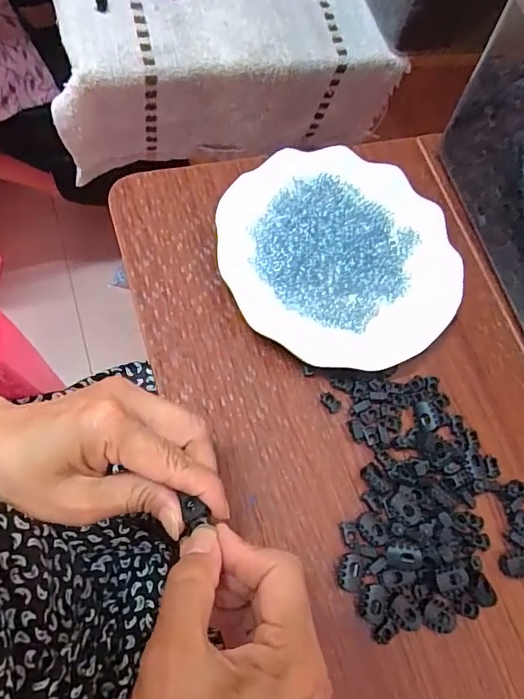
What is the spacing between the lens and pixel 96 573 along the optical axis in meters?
0.405

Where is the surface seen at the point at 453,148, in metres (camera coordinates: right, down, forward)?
(0.168, -0.176, 0.425)

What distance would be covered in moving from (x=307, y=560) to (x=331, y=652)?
5.3cm

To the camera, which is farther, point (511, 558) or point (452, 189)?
point (452, 189)

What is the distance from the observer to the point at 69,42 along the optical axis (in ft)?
1.466

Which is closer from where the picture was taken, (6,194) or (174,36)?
(174,36)

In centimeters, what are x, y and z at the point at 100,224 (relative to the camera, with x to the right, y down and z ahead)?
(-34.3, -26.6, 103.5)

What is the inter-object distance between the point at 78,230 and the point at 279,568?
98.5 cm

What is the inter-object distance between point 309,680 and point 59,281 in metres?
0.806

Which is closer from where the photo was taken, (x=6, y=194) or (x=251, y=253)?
(x=251, y=253)

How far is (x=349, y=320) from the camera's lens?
36.1 cm

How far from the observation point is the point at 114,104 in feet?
1.538

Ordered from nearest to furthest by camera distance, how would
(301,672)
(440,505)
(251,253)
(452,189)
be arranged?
(301,672), (440,505), (251,253), (452,189)

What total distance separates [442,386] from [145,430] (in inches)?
9.07

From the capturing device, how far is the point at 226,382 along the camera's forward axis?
0.344m

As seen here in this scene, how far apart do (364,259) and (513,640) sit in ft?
0.908

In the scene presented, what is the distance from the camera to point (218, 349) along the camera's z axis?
350 mm

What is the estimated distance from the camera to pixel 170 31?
1.543ft

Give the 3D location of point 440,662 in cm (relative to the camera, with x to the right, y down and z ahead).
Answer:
(11.2, 19.6, 30.4)

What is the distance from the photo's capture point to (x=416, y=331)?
0.361m

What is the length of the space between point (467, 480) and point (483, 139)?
26.7 cm

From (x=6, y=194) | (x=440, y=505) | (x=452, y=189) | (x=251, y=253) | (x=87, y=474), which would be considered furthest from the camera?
(x=6, y=194)

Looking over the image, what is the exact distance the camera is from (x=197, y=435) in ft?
0.827
